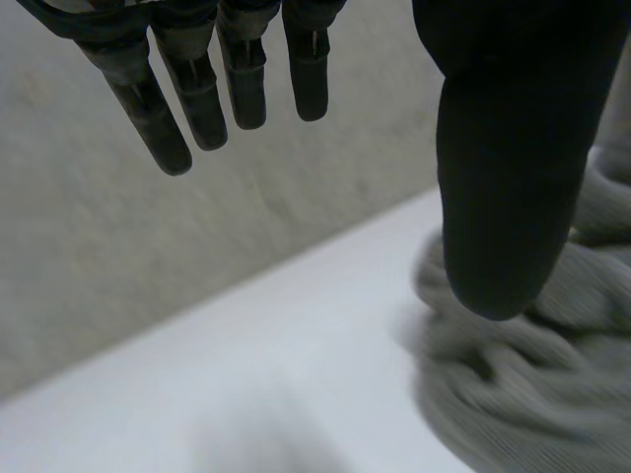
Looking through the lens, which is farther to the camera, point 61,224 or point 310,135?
point 310,135

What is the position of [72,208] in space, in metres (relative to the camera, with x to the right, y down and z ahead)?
(-0.379, -0.049, 0.597)

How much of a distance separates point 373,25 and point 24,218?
0.696 meters

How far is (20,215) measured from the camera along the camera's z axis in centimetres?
57.0

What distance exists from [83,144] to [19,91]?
0.101 metres

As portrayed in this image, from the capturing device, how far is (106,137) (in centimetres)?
59.8

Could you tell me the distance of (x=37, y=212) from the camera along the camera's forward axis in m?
0.579

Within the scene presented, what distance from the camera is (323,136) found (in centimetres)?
75.7

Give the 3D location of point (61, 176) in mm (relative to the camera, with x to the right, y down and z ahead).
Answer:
(-387, -96, 582)

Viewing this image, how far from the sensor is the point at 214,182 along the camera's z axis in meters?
0.684

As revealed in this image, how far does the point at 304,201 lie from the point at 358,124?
19.3 cm

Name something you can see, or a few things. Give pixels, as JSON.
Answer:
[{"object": "towel", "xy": [523, 393]}]

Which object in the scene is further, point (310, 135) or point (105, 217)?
point (310, 135)

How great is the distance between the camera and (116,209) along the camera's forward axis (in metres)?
0.624

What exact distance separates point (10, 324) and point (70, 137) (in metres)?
0.315

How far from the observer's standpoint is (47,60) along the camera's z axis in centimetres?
54.7

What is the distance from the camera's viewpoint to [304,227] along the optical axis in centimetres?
78.8
